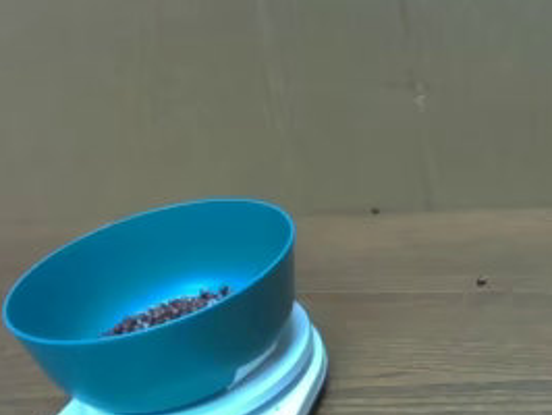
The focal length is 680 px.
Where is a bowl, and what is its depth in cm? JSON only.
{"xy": [198, 245], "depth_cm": 46.9}
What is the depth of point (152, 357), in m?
0.328
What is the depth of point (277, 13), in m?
0.612
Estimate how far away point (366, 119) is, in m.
0.632
